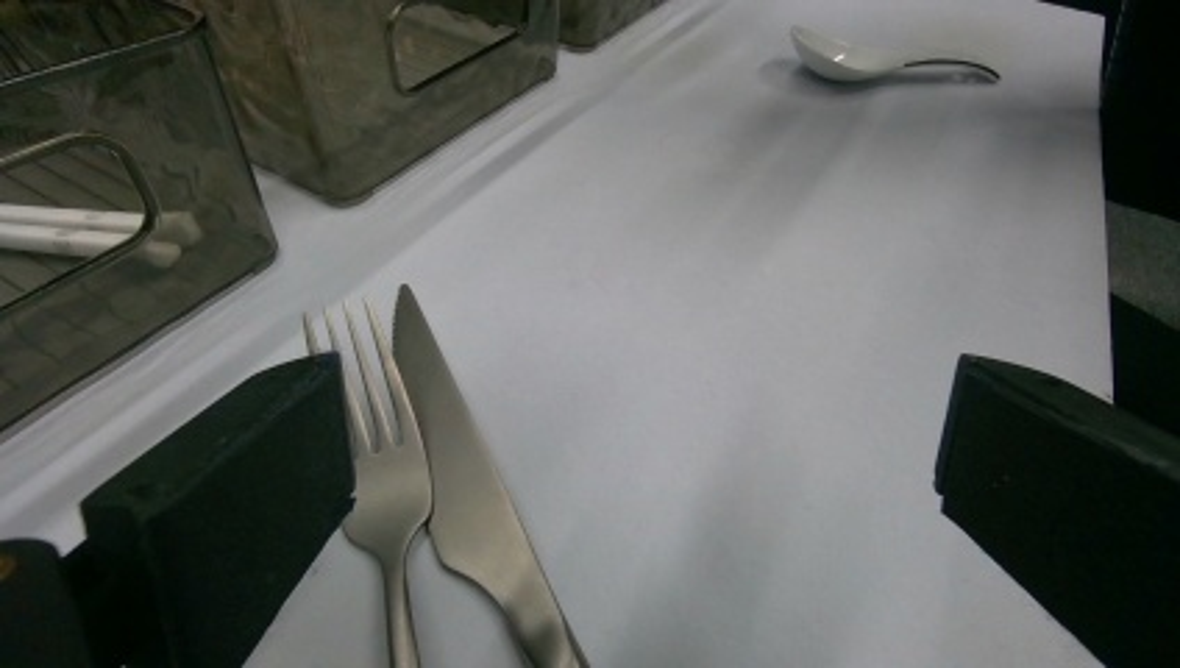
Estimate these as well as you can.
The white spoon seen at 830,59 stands 0.017 m high.
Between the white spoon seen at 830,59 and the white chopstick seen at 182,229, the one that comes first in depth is the white chopstick.
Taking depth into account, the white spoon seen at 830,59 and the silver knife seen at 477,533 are 0.305 m apart.
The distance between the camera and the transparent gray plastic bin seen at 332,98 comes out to 0.199 m.
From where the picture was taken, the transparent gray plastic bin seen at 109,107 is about 0.143 m away.
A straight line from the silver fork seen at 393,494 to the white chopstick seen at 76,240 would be 0.139 m long.
